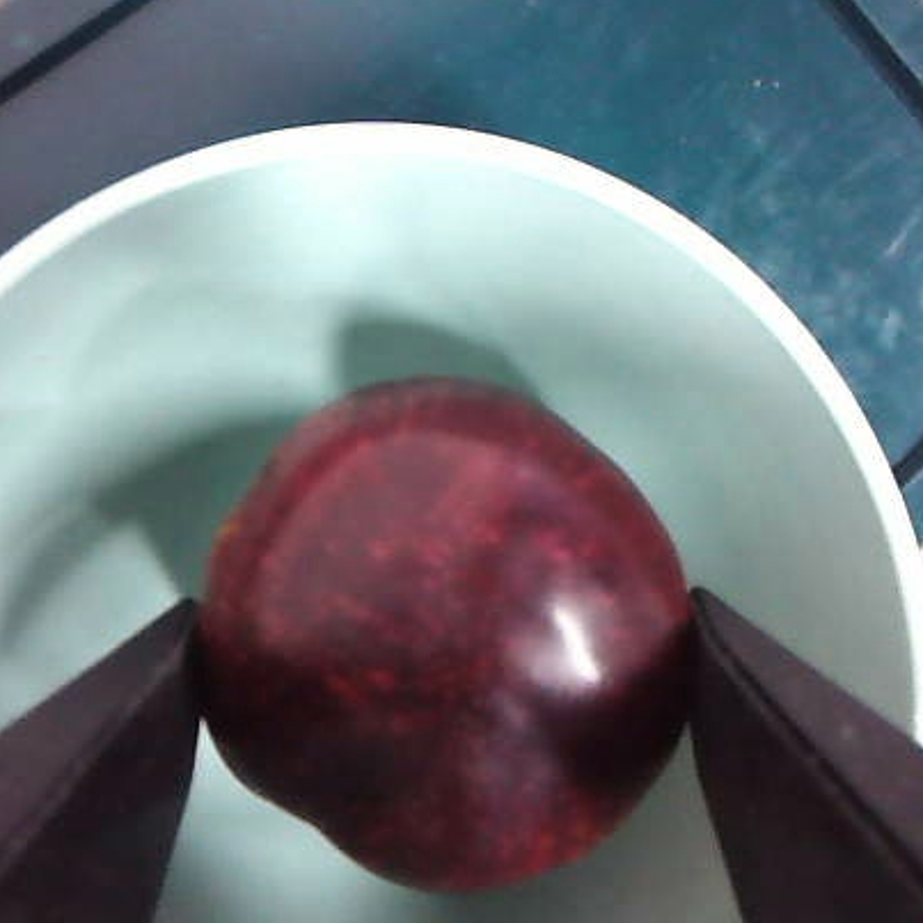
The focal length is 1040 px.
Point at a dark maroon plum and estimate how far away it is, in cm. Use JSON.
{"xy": [447, 603], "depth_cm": 10.9}
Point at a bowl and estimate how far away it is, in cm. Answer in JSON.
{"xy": [30, 486], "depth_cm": 14.3}
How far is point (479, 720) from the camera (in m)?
0.107
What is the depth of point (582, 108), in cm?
18.2
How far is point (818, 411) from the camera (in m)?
0.123
